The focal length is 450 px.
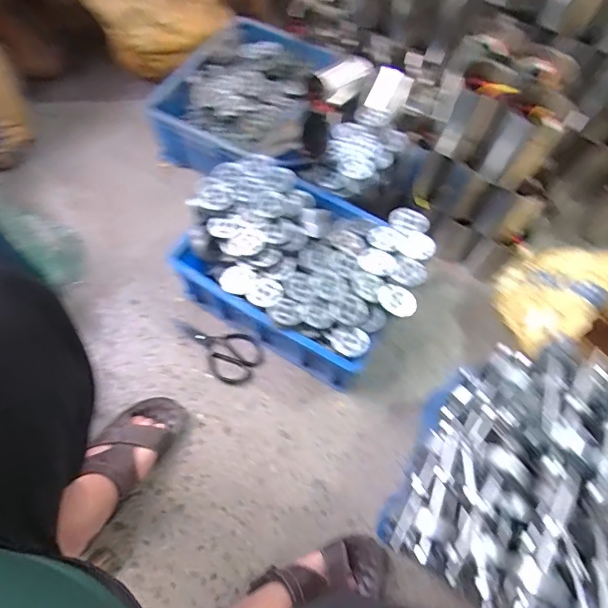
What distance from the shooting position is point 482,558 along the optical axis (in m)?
0.462

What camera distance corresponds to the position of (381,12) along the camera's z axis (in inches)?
45.44

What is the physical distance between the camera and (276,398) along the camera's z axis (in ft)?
2.815

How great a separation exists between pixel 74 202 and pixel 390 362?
30.96 inches

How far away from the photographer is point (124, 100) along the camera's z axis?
1198 millimetres

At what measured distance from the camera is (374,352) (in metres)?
0.891

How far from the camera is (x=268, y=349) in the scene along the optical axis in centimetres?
89.5

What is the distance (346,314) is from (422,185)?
37.5 centimetres

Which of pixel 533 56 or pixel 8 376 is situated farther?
pixel 533 56

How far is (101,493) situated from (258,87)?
0.895 metres

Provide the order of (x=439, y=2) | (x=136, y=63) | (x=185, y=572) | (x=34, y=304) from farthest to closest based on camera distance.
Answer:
(x=136, y=63)
(x=439, y=2)
(x=185, y=572)
(x=34, y=304)

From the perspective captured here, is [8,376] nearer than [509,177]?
Yes

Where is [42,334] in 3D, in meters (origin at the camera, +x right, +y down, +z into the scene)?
(-0.250, 0.029, 0.430)

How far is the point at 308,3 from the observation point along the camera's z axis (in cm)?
107.3

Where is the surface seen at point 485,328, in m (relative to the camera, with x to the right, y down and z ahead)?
(0.391, 0.052, 0.970)

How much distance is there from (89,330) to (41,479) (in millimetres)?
454

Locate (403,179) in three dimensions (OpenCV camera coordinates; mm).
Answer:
(204, -254, 920)

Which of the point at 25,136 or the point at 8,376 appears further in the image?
the point at 25,136

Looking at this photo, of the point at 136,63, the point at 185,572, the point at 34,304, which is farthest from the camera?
the point at 136,63

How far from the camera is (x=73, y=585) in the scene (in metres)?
0.333

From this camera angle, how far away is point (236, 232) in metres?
0.797

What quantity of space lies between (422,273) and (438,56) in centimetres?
64.8

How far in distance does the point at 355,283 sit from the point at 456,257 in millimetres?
362
